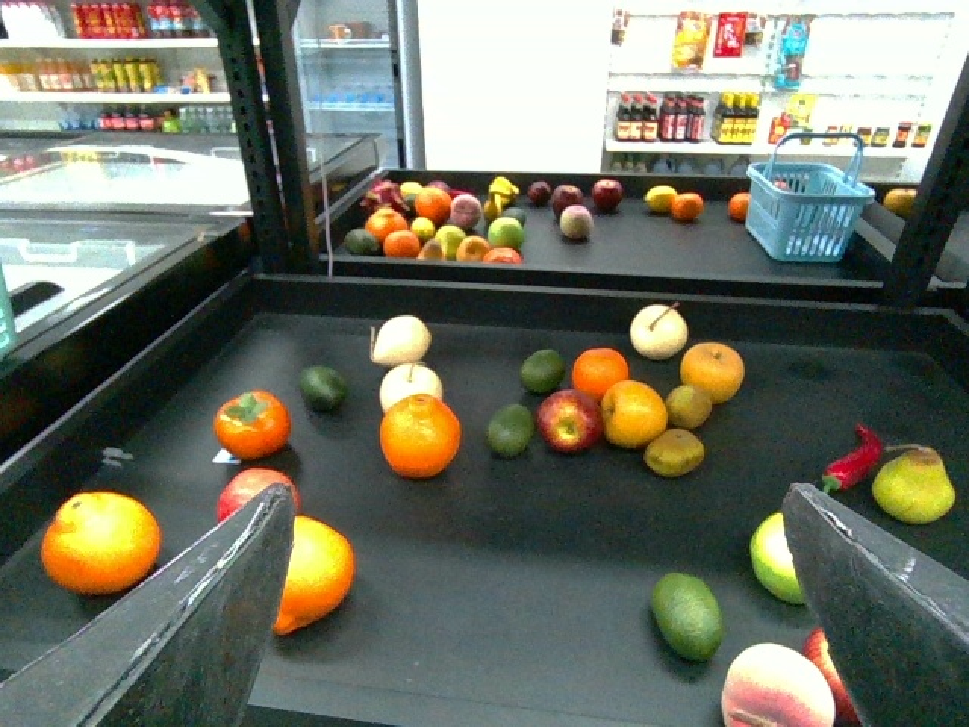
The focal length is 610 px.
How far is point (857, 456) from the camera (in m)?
0.705
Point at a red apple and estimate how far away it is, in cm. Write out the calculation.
Position in the image: (570, 417)
Edges: (538, 421), (601, 421)
Size in the image = 601 - 538 = 63 px
Actual size ~ 7.8 cm
Distance from the camera = focal length * actual size / size in the image = 610 * 7.8 / 63 = 75.5 cm
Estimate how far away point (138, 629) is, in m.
0.067
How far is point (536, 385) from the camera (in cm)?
87.1
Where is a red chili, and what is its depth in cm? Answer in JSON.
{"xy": [845, 470], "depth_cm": 68.6}
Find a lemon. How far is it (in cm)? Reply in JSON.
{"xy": [660, 196], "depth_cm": 163.8}
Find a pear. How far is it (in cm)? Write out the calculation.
Position in the image: (913, 491)
Edges: (897, 458), (929, 521)
Size in the image = sqrt((929 - 897)**2 + (521 - 458)**2) = 71 px
Actual size ~ 7.0 cm
Distance from the camera = focal length * actual size / size in the image = 610 * 7.0 / 71 = 60.1 cm
